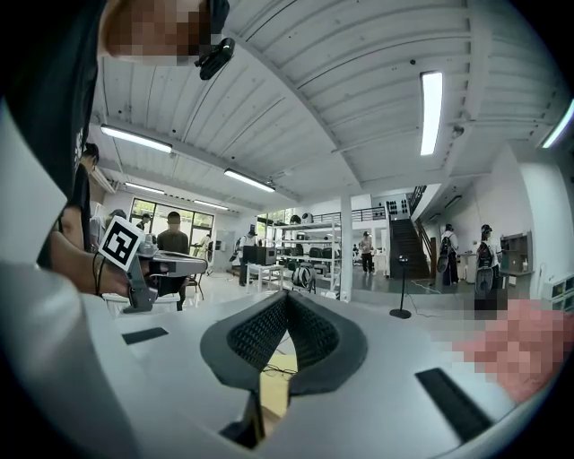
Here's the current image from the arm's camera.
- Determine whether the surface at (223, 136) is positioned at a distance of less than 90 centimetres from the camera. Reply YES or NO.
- NO
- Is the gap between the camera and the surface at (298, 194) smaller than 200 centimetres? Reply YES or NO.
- NO
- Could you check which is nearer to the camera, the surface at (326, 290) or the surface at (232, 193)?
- The surface at (326, 290)
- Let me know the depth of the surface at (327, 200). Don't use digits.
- Three hundred seventy-five centimetres
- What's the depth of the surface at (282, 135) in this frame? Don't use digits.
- One hundred ninety-two centimetres
